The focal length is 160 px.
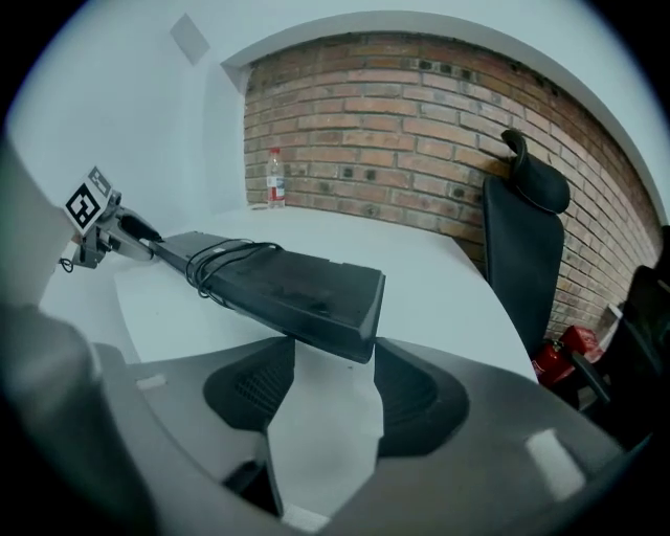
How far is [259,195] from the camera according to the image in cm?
66.4

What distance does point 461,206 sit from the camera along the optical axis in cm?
40.8

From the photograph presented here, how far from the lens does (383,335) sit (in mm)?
144

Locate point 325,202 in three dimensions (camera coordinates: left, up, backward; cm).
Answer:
(3.1, 22.7, -57.2)

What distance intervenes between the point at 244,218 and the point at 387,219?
0.48 m

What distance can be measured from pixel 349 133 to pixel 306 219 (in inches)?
12.74

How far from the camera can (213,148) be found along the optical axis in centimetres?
46.7

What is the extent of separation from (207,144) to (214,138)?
1.59 inches

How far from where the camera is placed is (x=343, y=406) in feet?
0.29

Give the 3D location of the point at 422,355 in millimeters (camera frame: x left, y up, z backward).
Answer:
(-41, -43, -61)

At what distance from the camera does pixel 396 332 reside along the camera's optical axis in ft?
0.48

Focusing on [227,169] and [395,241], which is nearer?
[395,241]

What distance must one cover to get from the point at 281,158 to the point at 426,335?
0.71m

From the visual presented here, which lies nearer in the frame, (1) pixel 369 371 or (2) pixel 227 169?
(1) pixel 369 371

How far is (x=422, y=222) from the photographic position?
47.7cm

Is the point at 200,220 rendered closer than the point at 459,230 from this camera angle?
No

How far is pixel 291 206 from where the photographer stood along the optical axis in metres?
0.63
